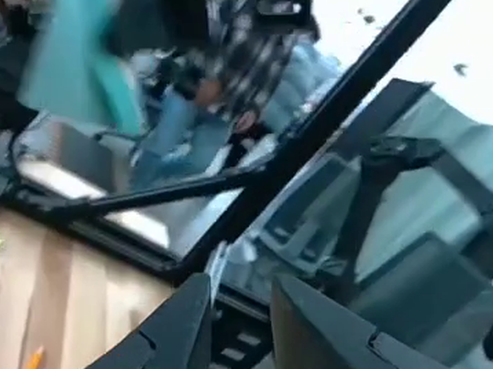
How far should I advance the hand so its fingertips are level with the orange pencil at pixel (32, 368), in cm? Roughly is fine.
25 cm.
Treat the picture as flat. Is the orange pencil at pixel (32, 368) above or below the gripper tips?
Below.
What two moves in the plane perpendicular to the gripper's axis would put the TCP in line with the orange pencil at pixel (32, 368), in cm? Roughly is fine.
Left by 18 cm; down by 22 cm.
